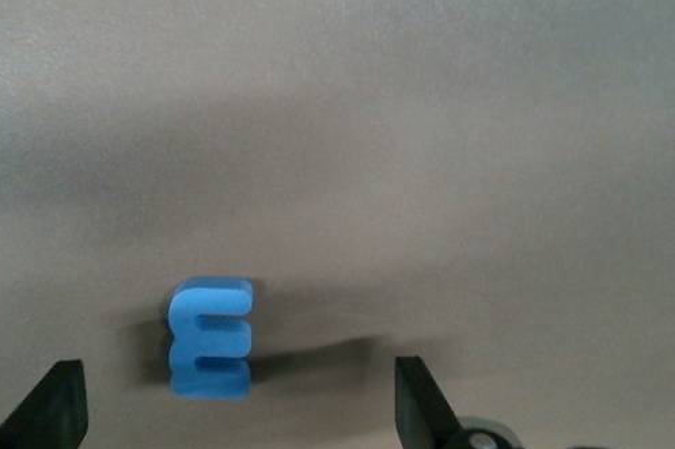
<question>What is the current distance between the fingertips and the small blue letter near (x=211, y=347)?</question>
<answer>1.5 cm</answer>
